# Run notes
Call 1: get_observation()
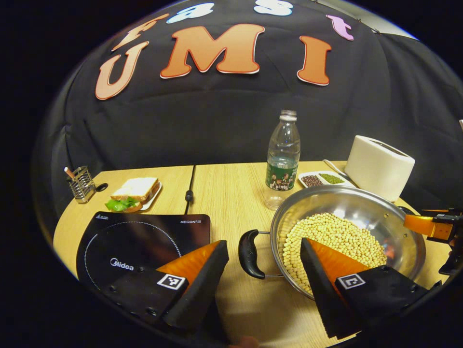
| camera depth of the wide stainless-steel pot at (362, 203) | 225 millimeters |
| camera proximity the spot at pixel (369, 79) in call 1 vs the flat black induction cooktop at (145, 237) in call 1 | The flat black induction cooktop at (145, 237) in call 1 |
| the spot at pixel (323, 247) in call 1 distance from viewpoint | 106 millimeters |
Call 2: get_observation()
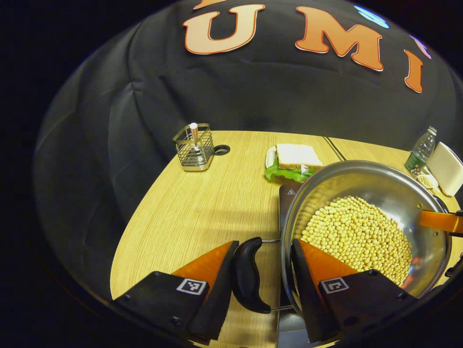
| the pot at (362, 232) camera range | 146 millimeters |
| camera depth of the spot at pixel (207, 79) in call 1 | 437 millimeters |
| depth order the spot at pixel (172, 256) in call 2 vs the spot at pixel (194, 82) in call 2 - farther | The spot at pixel (194, 82) in call 2 |
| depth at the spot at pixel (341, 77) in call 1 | 395 millimeters |
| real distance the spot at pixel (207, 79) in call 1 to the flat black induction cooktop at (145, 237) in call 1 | 532 millimeters |
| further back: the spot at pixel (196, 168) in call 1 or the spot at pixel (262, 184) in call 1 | The spot at pixel (196, 168) in call 1 |
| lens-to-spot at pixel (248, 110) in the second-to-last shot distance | 505 millimeters |
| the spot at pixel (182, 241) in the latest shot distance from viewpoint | 248 millimeters |
